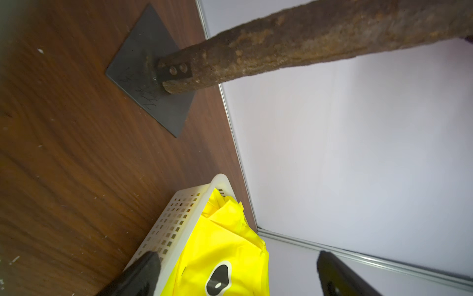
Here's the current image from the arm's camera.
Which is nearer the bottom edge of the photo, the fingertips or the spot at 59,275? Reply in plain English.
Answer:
The spot at 59,275 is nearer the bottom of the photo than the fingertips.
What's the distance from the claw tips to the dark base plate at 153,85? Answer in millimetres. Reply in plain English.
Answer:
Distance from the claw tips to the dark base plate at 153,85 is estimated at 276 millimetres.
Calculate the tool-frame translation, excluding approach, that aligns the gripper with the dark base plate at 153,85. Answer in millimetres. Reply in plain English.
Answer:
Aligning the claw with the dark base plate at 153,85 in gripper coordinates takes 136 millimetres left and 64 millimetres up.
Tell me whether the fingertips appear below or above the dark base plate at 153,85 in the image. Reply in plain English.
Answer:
In the image, the fingertips are below the dark base plate at 153,85.
